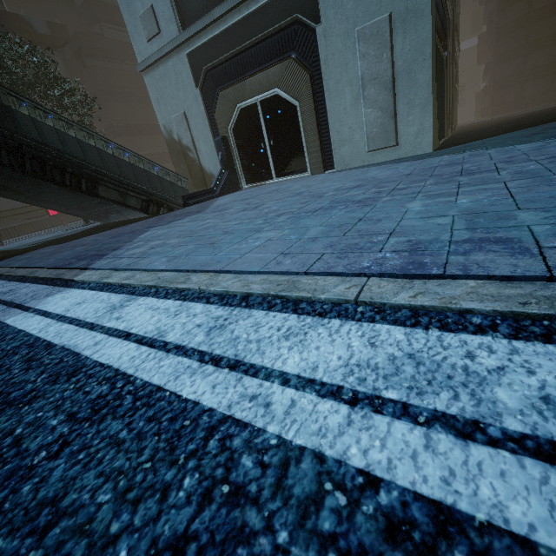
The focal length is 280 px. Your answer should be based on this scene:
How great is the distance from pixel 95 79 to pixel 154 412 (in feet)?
115

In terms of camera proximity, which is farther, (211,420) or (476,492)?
(211,420)

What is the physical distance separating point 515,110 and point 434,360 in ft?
176

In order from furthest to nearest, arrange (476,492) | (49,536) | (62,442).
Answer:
(62,442) → (49,536) → (476,492)

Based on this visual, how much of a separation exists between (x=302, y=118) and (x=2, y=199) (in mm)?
23292

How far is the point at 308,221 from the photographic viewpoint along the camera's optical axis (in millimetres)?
3404

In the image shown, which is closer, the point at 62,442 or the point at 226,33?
the point at 62,442

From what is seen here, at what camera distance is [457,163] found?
200 inches

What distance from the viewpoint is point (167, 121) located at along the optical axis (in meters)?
13.6

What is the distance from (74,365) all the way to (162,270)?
143cm

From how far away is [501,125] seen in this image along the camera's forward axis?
1395 cm

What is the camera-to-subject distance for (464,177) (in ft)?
12.3

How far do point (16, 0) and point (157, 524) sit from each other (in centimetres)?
5215

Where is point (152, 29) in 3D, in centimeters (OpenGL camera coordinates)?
(-535, 1057, -1184)

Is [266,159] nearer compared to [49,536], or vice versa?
[49,536]

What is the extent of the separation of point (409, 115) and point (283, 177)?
16.5 ft

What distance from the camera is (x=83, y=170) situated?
7.38 meters

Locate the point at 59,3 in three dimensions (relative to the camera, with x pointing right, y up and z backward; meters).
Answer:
(-21.86, 27.42, -27.81)

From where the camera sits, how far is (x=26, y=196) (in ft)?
30.9

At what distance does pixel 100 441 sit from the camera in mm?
1004

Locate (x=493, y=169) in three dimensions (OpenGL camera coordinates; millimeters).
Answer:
(2944, 1475, -3791)

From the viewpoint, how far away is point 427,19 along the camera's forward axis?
7.51 metres

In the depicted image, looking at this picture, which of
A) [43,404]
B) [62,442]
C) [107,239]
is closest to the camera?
[62,442]
